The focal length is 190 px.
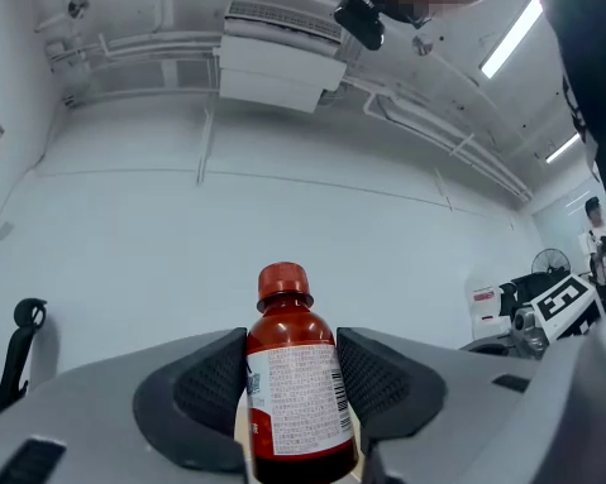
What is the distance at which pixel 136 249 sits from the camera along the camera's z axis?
0.846 m

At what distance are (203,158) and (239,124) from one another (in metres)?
0.544

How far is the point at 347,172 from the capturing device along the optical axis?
5.169 ft

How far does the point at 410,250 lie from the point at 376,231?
0.355 metres

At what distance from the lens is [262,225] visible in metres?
1.148

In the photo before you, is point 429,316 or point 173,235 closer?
point 173,235

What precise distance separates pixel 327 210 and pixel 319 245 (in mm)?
291

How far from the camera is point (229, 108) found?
148.9 cm

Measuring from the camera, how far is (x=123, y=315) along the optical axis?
0.709 m

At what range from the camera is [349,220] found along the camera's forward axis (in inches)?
54.06

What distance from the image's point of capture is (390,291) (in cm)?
125.3

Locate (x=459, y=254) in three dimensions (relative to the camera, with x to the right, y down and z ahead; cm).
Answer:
(162.9, 14.1, 168.6)

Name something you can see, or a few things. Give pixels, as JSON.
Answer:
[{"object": "bottle", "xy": [296, 387]}]

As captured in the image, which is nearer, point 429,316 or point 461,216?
point 429,316

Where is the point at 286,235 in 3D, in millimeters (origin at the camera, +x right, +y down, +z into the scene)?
(-101, -39, 1171)

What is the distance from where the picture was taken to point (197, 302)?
0.871 meters

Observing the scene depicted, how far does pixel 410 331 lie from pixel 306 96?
198.2cm

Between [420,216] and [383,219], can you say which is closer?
[383,219]
